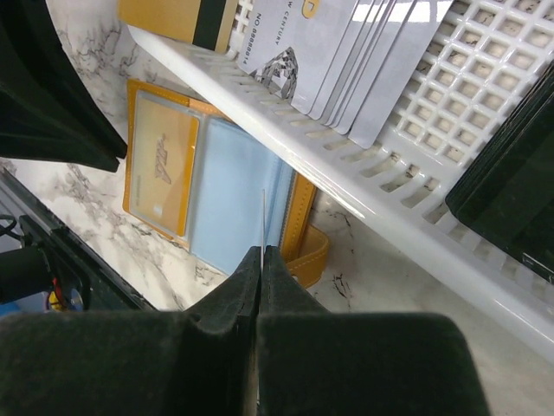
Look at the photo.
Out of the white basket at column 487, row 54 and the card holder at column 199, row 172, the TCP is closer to the card holder.
